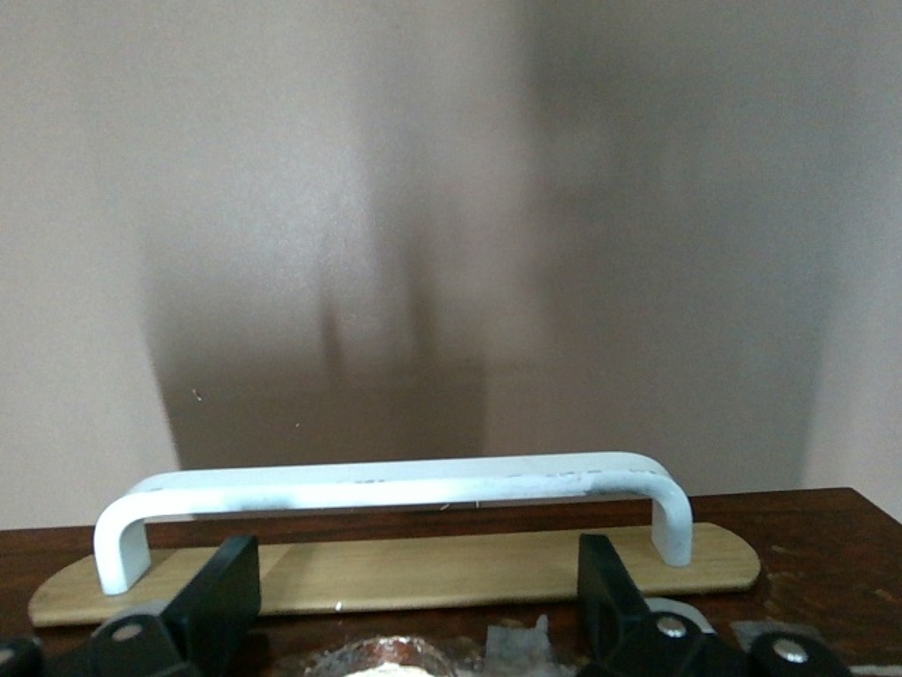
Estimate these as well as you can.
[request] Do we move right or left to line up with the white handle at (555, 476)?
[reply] right
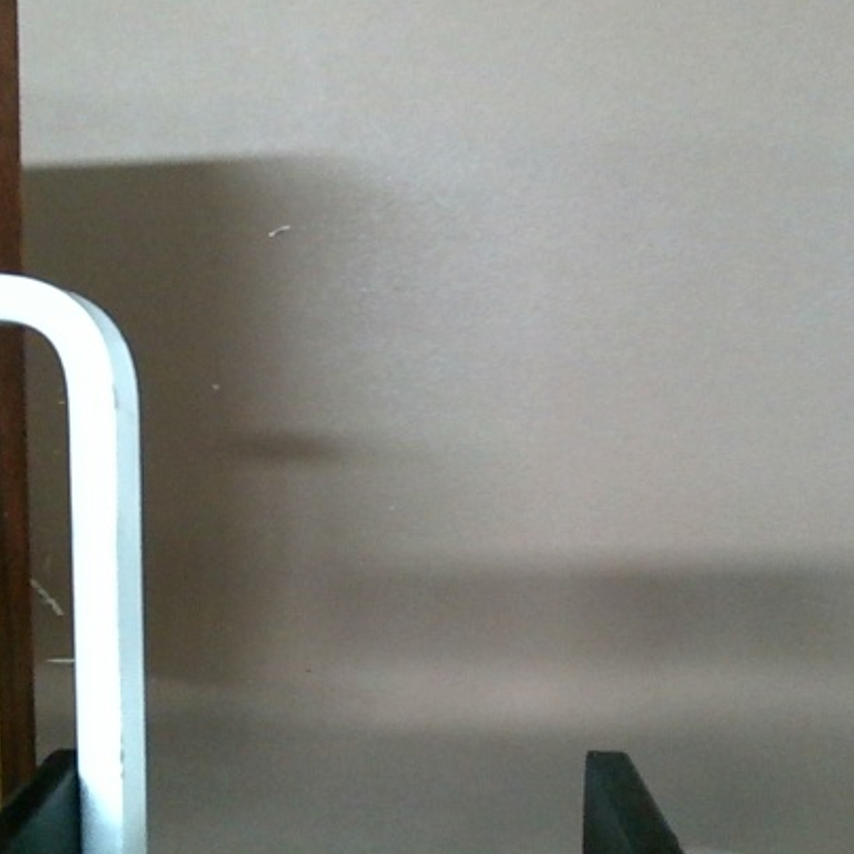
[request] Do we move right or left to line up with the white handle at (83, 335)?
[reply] left
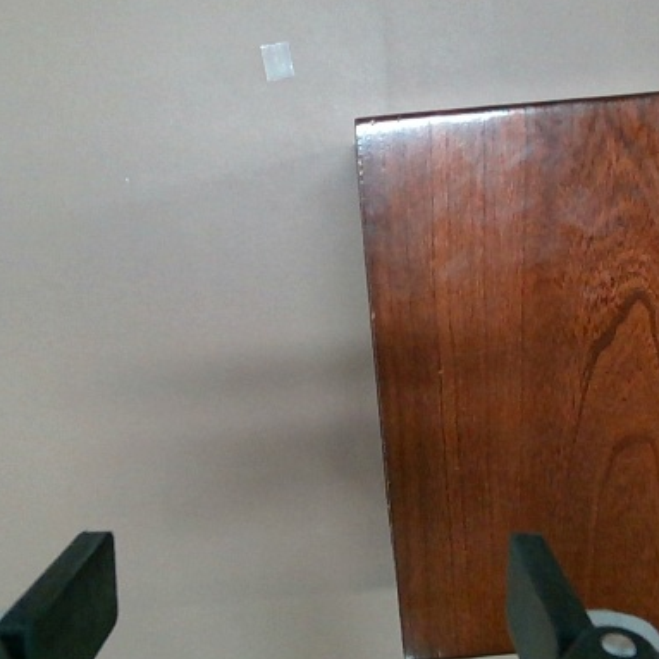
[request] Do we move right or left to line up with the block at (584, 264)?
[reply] right
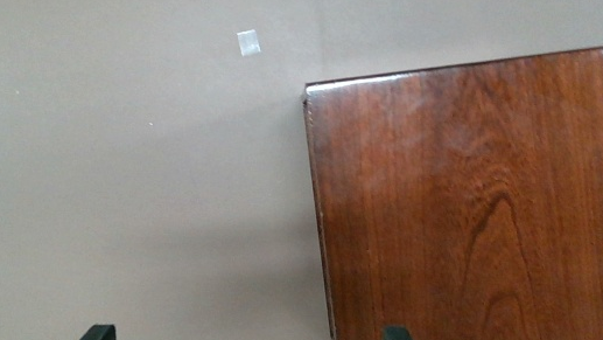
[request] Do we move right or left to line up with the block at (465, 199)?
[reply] right
